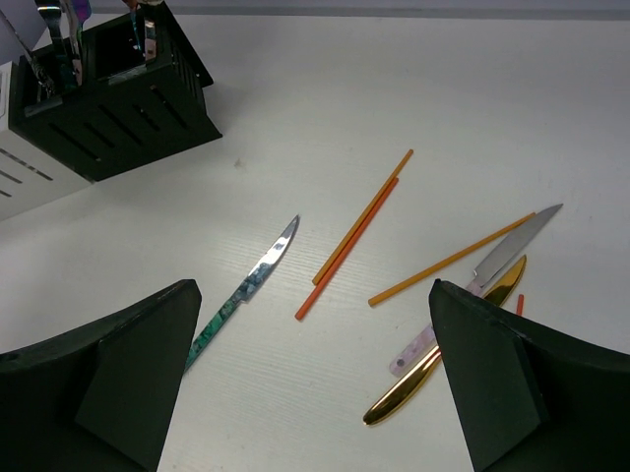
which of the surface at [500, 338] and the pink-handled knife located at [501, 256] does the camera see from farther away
pink-handled knife located at [501, 256]
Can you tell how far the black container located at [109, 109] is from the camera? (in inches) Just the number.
16.6
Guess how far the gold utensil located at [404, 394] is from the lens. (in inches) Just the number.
13.5
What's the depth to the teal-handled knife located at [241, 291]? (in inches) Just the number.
16.3
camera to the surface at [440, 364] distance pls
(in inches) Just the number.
13.7
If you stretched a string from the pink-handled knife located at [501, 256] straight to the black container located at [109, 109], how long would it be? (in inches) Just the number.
17.2
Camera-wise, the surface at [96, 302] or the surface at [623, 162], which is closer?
surface at [623, 162]
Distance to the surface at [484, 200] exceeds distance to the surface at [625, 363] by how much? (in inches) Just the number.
12.9
